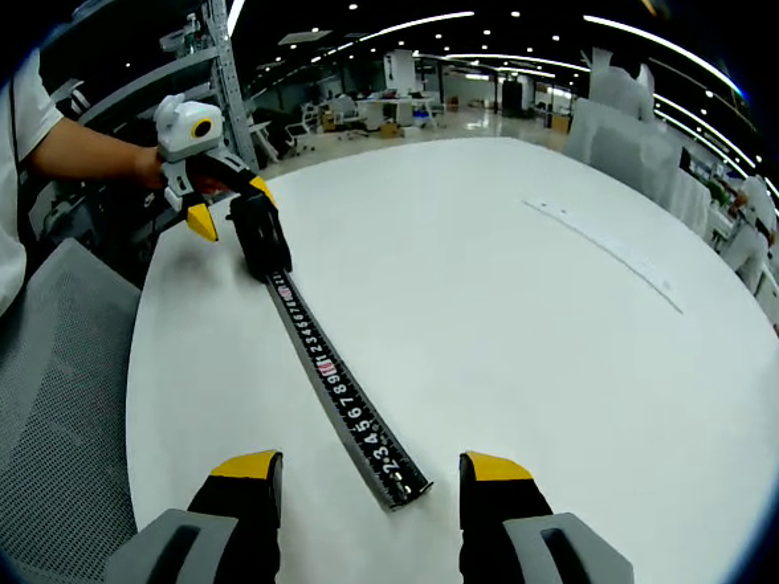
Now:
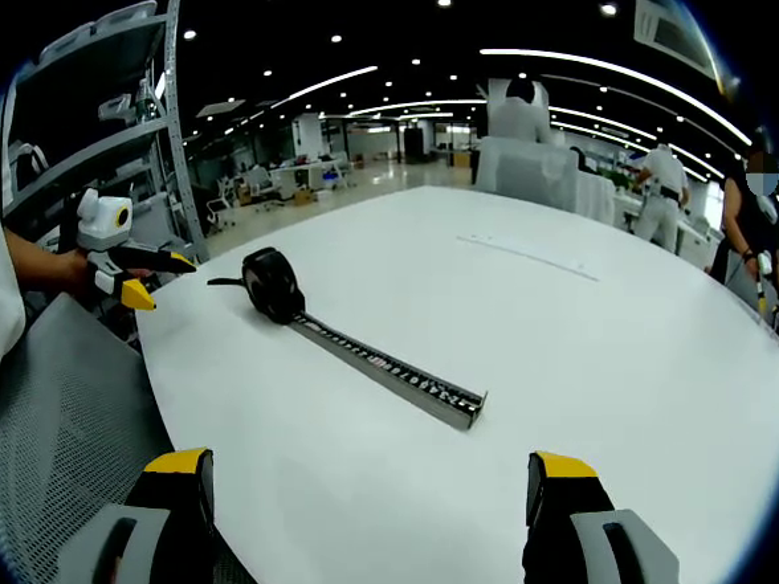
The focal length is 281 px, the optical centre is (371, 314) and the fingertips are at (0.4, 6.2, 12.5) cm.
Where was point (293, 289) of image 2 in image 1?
[277, 239]
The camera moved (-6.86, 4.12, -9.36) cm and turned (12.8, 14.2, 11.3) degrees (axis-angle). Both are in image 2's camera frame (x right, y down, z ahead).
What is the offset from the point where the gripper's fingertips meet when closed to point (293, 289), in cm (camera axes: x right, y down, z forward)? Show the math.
Match in image 1: (277, 239)
Lens distortion: small
Corrected for the turn = (277, 239) rotated by (-12.8, -14.2, -11.3) degrees = (187, 327)
Parallax in x = 187 - 293 = -106 px
Pixels from centre = 187 - 371 = -184 px
Depth = (focal length * move right - pixels from centre * move ahead) / parallax = (281 * (-6.86) - (-184) * (-9.36)) / (-106) = (-1927.66 - 1722.24) / (-106) = -3649.9 / (-106) = 34.4 cm
Right of the camera ≈ -9.9 cm
Down from the camera ≈ -3.2 cm
From the fingertips = (right, down, depth) - fingertips = (-9.9, -3.2, 34.4) - (0.4, 6.2, 12.5) = (-10.3, -9.4, 21.9) cm
If I closed now, would that point be between the fingertips? no
